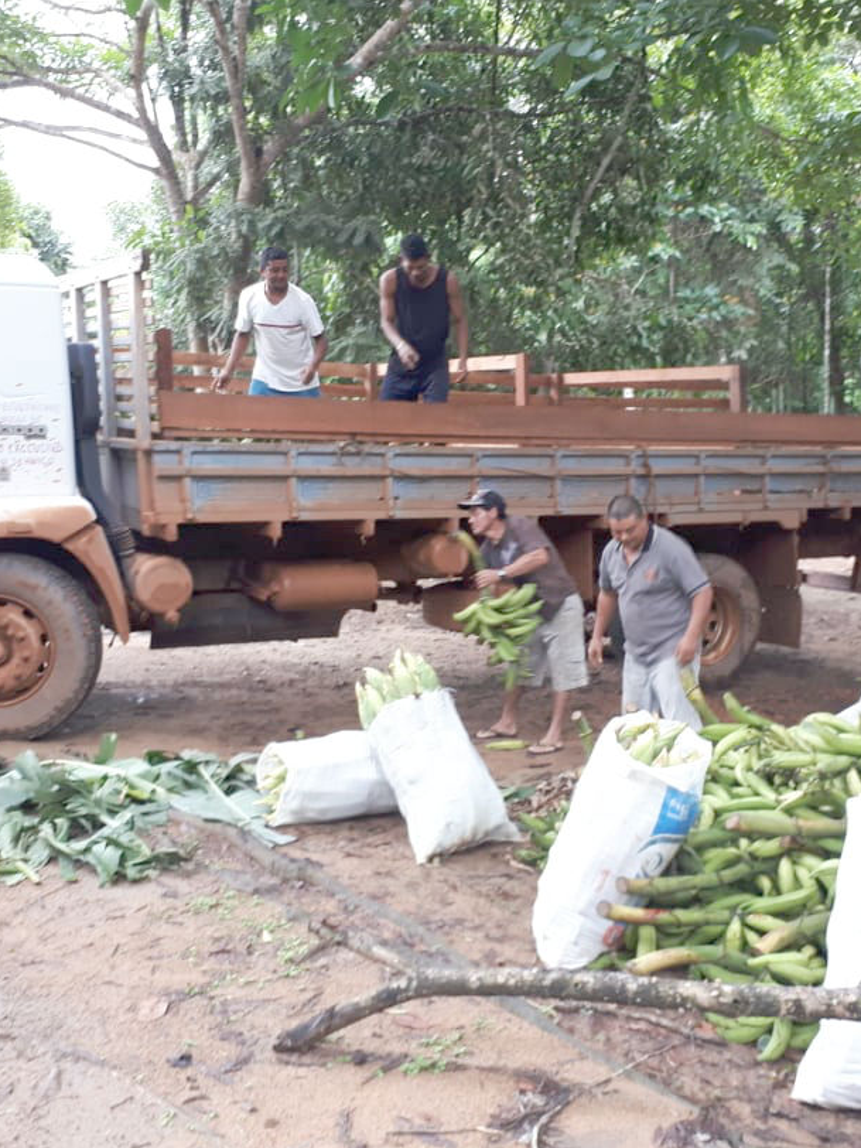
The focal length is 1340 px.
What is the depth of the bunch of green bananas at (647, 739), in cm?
445.3
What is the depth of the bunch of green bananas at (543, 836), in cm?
546.5
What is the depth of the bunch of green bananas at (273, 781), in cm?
593.4
